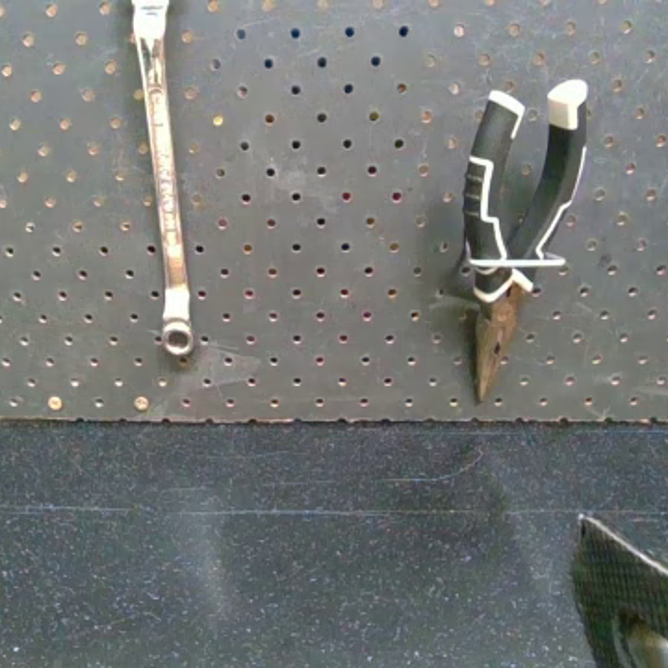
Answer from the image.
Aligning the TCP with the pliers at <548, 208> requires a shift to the right.
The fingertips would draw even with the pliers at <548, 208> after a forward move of 0.22 m.
